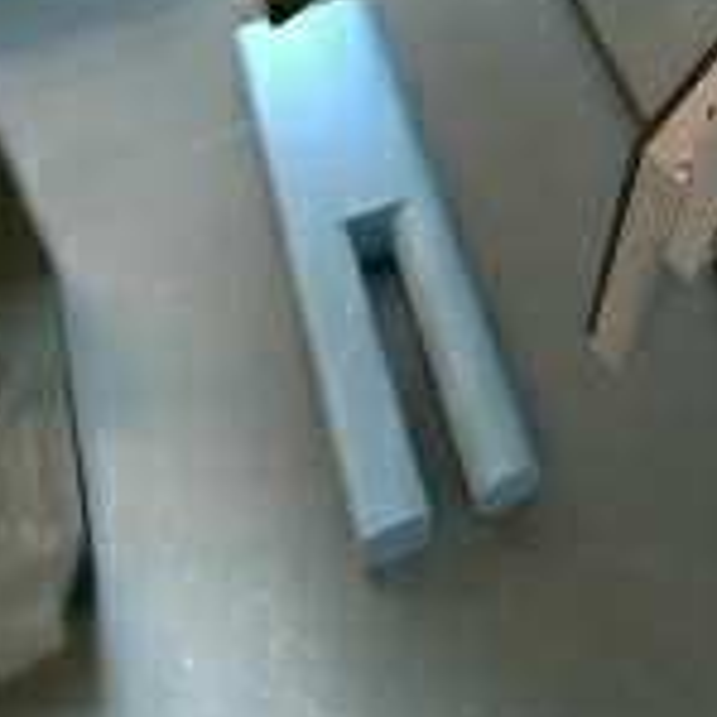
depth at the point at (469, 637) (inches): 8.0
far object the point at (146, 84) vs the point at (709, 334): point at (146, 84)
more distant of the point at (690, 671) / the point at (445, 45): point at (445, 45)
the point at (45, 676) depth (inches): 8.0
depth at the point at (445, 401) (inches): 8.5
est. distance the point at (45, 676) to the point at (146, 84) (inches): 6.3
